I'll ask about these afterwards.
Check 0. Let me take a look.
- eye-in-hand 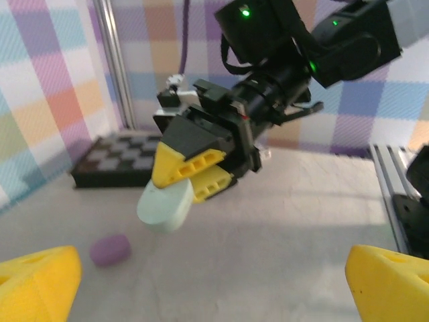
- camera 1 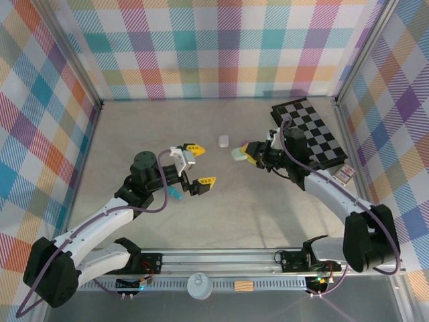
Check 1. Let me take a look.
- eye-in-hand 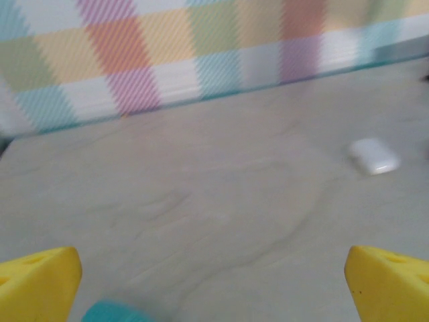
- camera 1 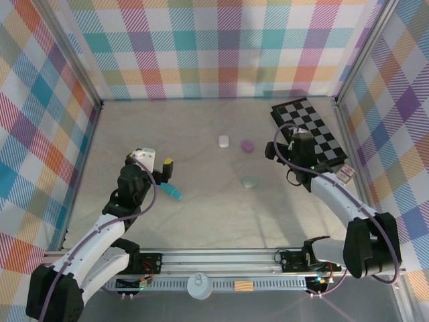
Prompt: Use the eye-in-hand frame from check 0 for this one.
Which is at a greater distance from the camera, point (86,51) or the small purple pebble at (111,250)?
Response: Point (86,51) is further away.

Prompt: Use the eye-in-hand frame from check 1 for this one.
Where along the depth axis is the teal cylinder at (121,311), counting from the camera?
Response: The teal cylinder at (121,311) sits about 22.3 cm away.

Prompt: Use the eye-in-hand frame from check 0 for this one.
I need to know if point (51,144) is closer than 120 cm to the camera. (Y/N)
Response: Y.

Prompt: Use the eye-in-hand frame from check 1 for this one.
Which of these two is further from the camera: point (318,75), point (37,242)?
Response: Point (318,75) lies farther out.

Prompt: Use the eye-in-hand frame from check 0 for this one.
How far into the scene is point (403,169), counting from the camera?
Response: Roughly 58.0 cm.

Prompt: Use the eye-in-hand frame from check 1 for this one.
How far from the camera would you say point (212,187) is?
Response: The camera is 36.4 cm from point (212,187).

